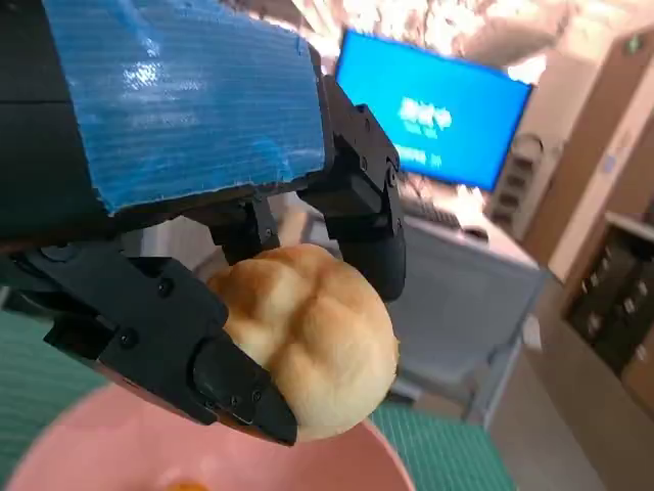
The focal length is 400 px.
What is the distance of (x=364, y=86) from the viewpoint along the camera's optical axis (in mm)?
1059

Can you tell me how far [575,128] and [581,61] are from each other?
25.90 inches

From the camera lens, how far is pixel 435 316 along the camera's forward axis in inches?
37.89

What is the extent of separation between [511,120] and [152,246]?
1358 millimetres

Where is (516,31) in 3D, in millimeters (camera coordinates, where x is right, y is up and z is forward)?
(2120, 2407, 4405)

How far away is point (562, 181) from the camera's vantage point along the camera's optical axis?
3.857 meters

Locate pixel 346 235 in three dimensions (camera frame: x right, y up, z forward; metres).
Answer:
(0.008, 0.005, 0.157)

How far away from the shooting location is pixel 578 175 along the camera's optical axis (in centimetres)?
361.9

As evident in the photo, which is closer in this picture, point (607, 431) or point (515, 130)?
point (515, 130)

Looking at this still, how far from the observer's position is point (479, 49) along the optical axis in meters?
4.566

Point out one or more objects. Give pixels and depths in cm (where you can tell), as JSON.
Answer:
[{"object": "blue tape", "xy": [195, 102]}, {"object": "roll", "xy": [308, 339], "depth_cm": 11.7}]

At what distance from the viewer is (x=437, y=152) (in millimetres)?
1148

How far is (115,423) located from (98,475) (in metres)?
0.026

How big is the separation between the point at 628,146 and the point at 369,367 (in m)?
3.857

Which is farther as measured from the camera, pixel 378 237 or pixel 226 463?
pixel 226 463

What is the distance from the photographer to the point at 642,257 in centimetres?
252.0

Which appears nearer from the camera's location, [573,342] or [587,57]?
[573,342]

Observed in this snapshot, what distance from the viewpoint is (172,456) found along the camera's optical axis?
0.851 feet
